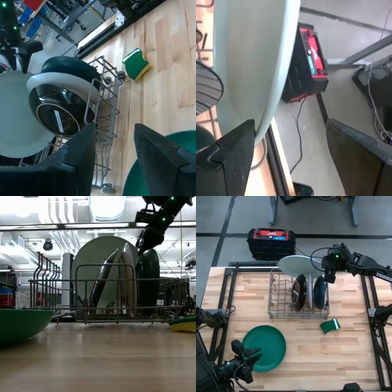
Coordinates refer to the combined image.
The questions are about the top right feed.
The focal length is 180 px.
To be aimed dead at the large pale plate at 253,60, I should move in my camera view up.
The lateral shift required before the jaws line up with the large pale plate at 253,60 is 31 mm left.
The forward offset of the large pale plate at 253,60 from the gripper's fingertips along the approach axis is 46 mm.
